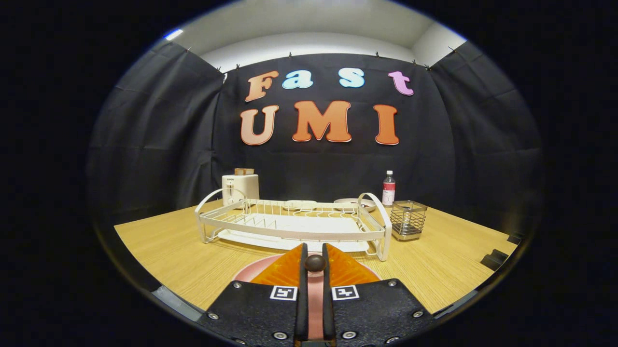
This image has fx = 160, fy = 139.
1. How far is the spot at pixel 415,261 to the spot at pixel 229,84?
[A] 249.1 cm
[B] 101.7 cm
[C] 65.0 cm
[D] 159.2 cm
D
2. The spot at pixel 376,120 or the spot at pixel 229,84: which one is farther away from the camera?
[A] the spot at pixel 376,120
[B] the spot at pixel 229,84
B
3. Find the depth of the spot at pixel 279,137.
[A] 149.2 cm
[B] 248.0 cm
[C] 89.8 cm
C
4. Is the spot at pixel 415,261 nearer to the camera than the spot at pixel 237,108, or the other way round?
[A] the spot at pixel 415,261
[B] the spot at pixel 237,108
A
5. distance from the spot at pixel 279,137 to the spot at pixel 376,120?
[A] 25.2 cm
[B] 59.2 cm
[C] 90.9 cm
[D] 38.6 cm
B
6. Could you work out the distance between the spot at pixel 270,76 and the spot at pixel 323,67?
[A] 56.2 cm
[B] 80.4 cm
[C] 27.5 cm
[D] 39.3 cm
D
